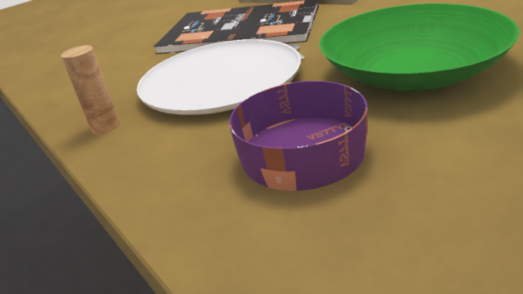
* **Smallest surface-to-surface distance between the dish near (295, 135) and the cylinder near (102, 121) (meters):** 0.15
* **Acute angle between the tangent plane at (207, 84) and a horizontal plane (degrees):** 0
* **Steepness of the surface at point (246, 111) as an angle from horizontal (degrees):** 88
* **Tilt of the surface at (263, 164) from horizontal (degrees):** 86
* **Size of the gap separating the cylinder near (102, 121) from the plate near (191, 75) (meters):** 0.03
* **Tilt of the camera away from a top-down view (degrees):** 59
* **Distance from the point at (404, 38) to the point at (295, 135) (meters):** 0.21
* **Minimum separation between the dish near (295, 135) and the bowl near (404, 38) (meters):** 0.03
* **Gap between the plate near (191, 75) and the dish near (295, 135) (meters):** 0.04
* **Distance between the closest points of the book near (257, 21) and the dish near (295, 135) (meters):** 0.20
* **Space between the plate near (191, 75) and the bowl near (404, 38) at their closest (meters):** 0.03
